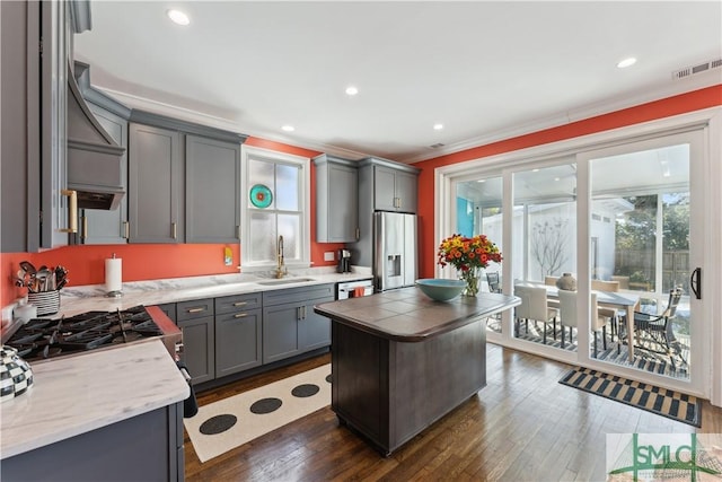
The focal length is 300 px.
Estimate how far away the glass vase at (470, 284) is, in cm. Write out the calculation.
Opposite edges: (470, 269), (470, 296)
Actual span ≈ 23.5 cm
Span in the image = 296 − 269 = 27 px
Depth = focal length × actual span ÷ span in the image = 300 × 23.5 ÷ 27 = 261.1 cm
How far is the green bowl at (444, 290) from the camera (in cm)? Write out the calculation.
Opposite edges: (417, 286), (465, 286)
Actual span ≈ 38.6 cm
Span in the image = 465 − 417 = 48 px
Depth = focal length × actual span ÷ span in the image = 300 × 38.6 ÷ 48 = 241.2 cm
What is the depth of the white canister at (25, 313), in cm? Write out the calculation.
Opposite edges: (13, 313), (37, 313)
Actual span ≈ 15.1 cm
Span in the image = 37 − 13 = 24 px
Depth = focal length × actual span ÷ span in the image = 300 × 15.1 ÷ 24 = 188.8 cm
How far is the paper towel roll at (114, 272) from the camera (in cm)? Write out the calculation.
Opposite edges: (113, 257), (113, 292)
Actual span ≈ 30.6 cm
Span in the image = 292 − 257 = 35 px
Depth = focal length × actual span ÷ span in the image = 300 × 30.6 ÷ 35 = 262.3 cm
